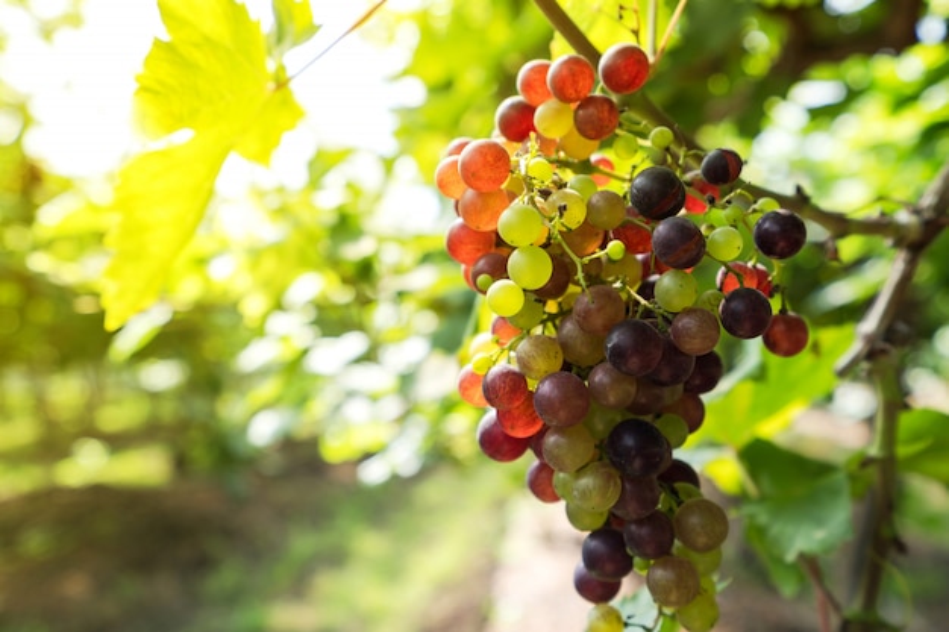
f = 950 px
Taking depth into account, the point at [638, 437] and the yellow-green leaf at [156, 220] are 0.18m apart.
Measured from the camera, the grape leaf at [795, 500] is 0.36m away.
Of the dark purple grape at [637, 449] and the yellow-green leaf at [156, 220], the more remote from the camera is the yellow-green leaf.
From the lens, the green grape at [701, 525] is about 0.26m away.
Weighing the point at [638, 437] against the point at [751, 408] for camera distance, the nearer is the point at [638, 437].
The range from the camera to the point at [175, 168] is 0.31m.
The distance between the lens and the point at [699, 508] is 0.26m.
